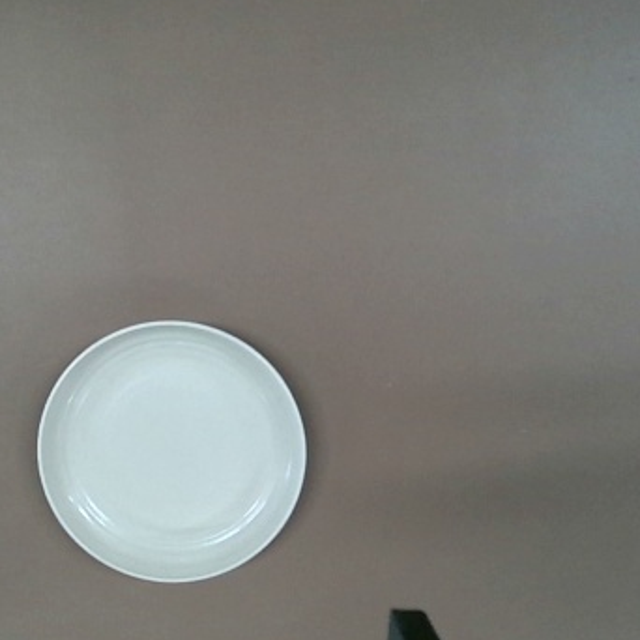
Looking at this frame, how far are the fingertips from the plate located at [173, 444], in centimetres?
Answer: 39.3 cm
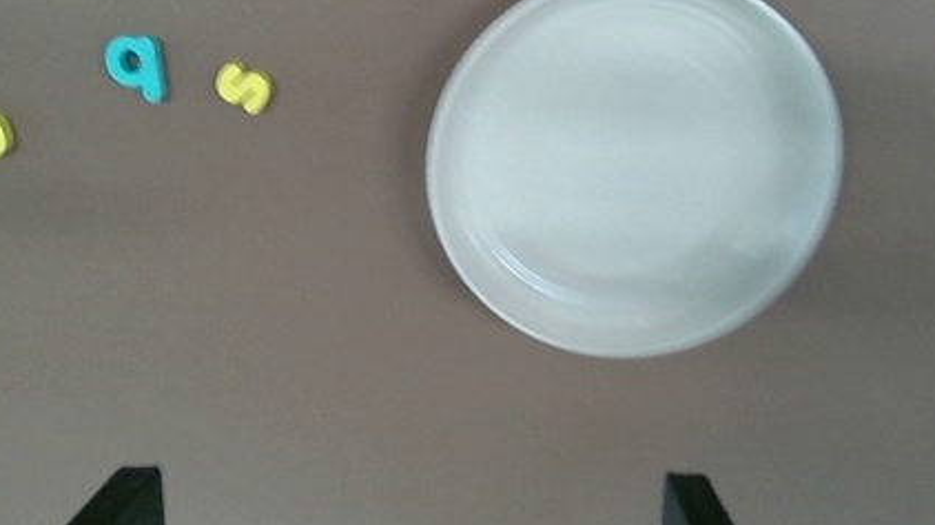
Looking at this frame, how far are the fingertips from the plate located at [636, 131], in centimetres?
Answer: 29.1 cm
